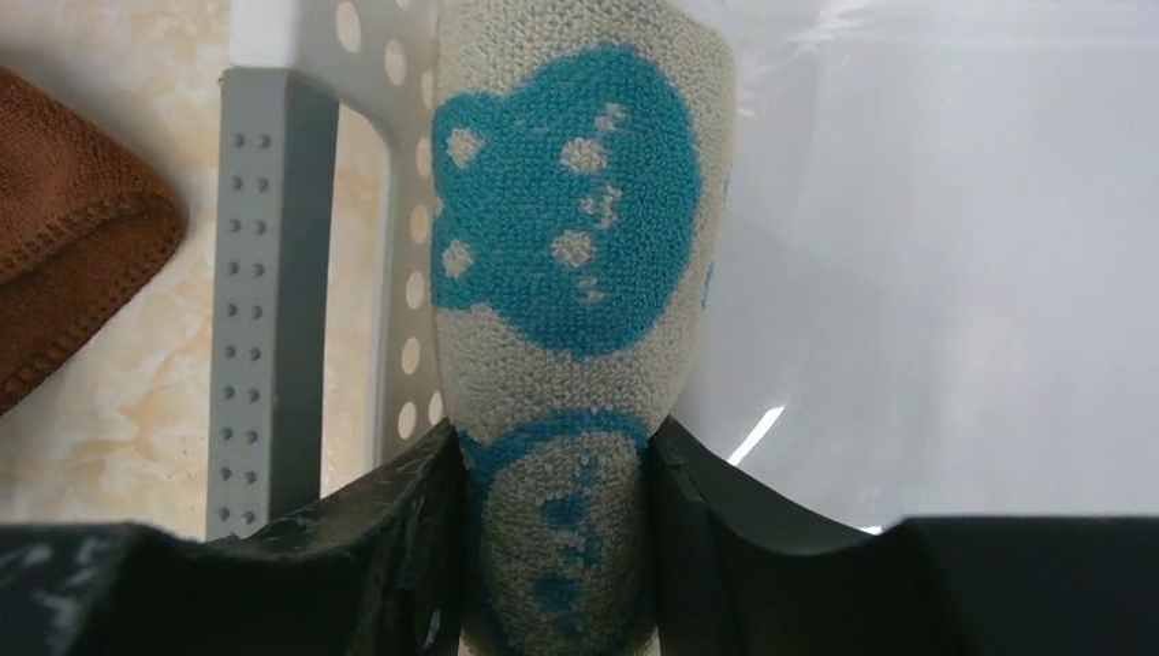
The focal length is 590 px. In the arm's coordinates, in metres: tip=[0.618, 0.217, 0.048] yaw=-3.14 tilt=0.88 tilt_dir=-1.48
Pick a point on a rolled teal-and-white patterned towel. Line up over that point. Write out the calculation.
Rolled teal-and-white patterned towel: at (581, 233)
Where the gripper would land: (564, 413)
Offset right in the image ≈ 0.010 m
Offset up in the image ≈ 0.035 m
Image right, in the arm's axes = (cos(yaw), sin(yaw)) = (cos(-3.14), sin(-3.14)) = (-1.000, -0.002)
Image up, in the arm's axes = (-sin(yaw), cos(yaw)) = (0.002, -1.000)
Move = offset right · image right + offset up · image up = 0.010 · (-1.000, -0.002) + 0.035 · (0.002, -1.000) = (-0.010, -0.035) m
New position = tip + move = (0.618, 0.217) + (-0.010, -0.035) = (0.608, 0.182) m
Length of the move = √((-0.010)² + (-0.035)²) = 0.036 m
Already lined up (within 0.02 m)? 0.036 ≥ 0.02, so no
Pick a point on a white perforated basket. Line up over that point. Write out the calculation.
White perforated basket: at (957, 343)
Where the gripper would land: (564, 413)
Offset right in the image ≈ 0.100 m
Offset up in the image ≈ 0.018 m
Image right, in the arm's axes = (cos(yaw), sin(yaw)) = (cos(-3.14), sin(-3.14)) = (-1.000, -0.002)
Image up, in the arm's axes = (-sin(yaw), cos(yaw)) = (0.002, -1.000)
Move = offset right · image right + offset up · image up = 0.100 · (-1.000, -0.002) + 0.018 · (0.002, -1.000) = (-0.100, -0.018) m
New position = tip + move = (0.618, 0.217) + (-0.100, -0.018) = (0.518, 0.199) m
Length of the move = √((-0.100)² + (-0.018)²) = 0.102 m
Already lined up (within 0.02 m)? 0.102 ≥ 0.02, so no
